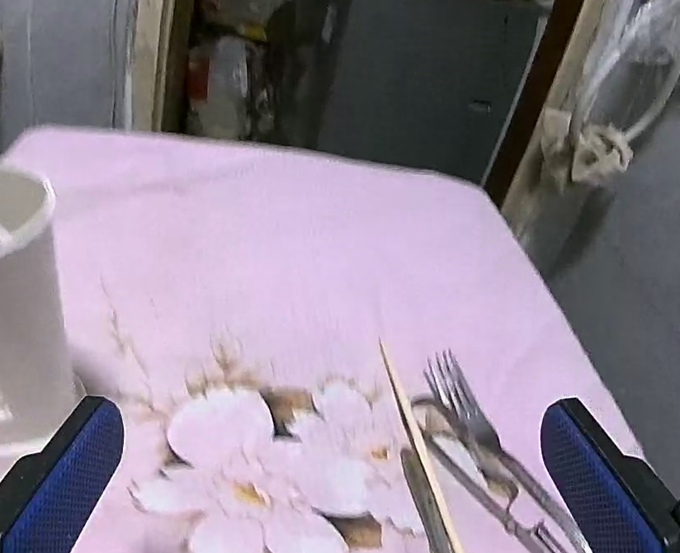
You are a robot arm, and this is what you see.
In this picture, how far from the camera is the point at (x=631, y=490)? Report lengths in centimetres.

The camera is 7.2 centimetres from the point at (x=631, y=490).

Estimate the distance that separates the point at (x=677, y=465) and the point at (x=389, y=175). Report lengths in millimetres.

Around 660 millimetres.

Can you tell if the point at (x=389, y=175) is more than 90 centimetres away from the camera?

no

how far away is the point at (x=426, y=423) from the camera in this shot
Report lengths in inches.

10.7 inches.

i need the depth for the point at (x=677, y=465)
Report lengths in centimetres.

It's roughly 64.7 centimetres from the lens.

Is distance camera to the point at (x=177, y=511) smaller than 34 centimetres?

yes

